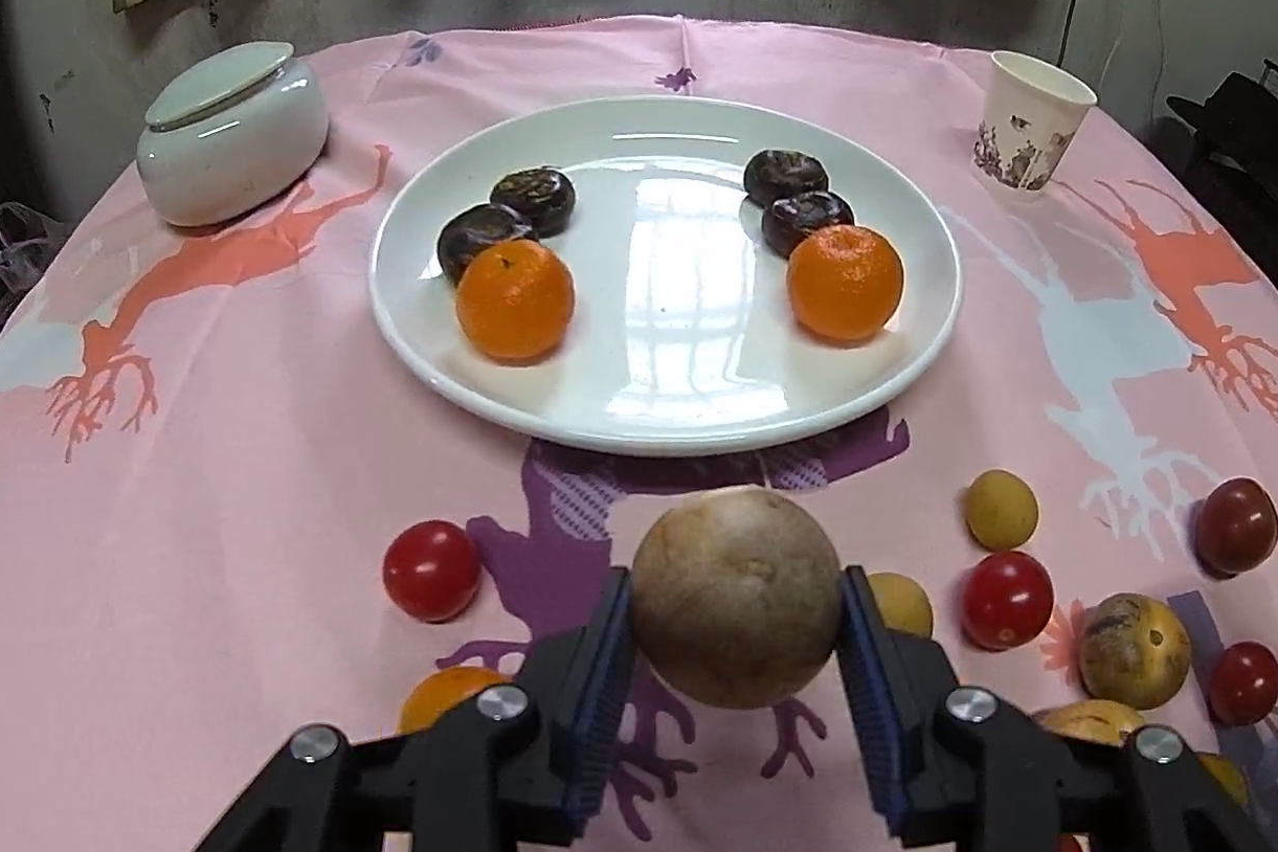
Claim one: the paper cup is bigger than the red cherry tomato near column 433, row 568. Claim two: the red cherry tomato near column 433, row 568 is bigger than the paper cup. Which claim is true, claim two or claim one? claim one
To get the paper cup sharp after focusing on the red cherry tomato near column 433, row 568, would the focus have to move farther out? yes
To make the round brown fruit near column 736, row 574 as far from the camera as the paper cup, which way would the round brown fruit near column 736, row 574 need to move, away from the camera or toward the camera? away from the camera
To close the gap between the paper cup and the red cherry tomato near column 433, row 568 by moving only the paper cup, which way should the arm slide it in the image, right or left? left
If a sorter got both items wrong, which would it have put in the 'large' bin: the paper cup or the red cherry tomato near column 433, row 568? the red cherry tomato
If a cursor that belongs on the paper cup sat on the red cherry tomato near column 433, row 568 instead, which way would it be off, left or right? left
